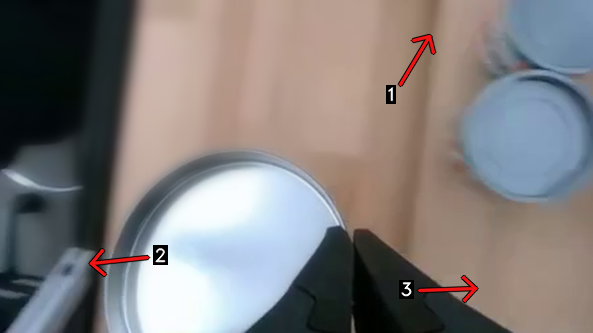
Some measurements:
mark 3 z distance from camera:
26.1 cm
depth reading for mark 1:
31.1 cm
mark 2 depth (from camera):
34.5 cm
